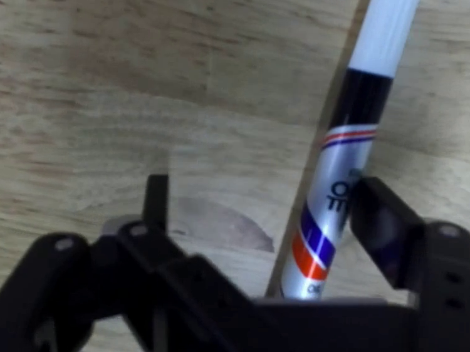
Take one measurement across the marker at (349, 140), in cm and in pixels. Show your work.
Real size ≈ 1.5 cm
Edges: (326, 133), (370, 148)
Size in the image = √((370 - 326)² + (148 - 133)²) = 46 px
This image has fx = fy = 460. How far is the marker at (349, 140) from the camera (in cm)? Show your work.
Depth = focal length × real size / size in the image = 460 × 1.5 / 46 = 15.0 cm
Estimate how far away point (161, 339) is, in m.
0.103
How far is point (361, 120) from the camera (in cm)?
15.1
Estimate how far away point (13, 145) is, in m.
0.171
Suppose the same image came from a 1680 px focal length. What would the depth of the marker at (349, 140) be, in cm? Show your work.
Depth = focal length × real size / size in the image = 1680 × 1.5 / 46 = 54.8 cm
